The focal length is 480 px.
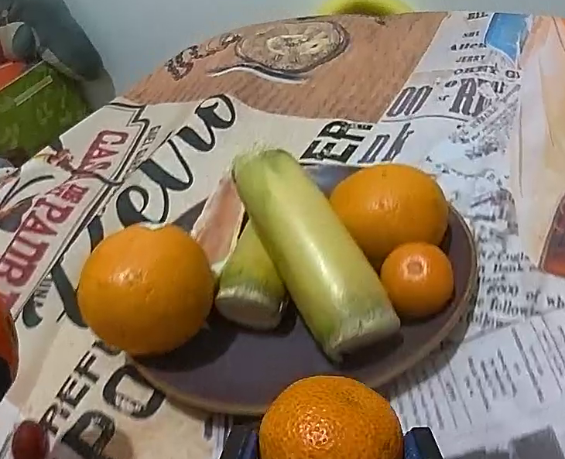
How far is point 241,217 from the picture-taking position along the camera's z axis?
0.277 meters

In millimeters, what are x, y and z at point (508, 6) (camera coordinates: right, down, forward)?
(562, -616, 1065)

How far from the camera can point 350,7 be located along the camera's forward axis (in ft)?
3.878

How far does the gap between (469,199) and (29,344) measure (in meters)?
0.301

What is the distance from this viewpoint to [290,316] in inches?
9.40

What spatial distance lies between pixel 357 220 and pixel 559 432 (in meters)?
0.134

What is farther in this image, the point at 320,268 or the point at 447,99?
the point at 447,99

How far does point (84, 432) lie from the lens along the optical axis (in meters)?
0.214

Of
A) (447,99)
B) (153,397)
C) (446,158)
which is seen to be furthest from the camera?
(447,99)

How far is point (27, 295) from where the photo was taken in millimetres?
329

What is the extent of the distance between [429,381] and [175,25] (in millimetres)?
1440

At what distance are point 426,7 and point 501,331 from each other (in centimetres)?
117.6

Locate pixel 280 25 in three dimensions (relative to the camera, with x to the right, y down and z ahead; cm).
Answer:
(-0.7, -26.8, 58.6)

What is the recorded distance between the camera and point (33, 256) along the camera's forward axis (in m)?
0.354

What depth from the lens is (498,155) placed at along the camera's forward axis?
12.24 inches

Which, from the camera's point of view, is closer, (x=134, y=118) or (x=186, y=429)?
(x=186, y=429)

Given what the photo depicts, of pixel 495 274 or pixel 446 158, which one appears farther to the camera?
pixel 446 158

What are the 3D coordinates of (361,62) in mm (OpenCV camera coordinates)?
(80, -181, 487)

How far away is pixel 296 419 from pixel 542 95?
36.4 centimetres

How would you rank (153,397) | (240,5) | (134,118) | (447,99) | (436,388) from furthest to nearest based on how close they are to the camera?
(240,5) > (134,118) > (447,99) > (153,397) > (436,388)

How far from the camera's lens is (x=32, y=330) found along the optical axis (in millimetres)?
294

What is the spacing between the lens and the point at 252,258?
9.22 inches

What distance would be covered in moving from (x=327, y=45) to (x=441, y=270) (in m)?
0.401
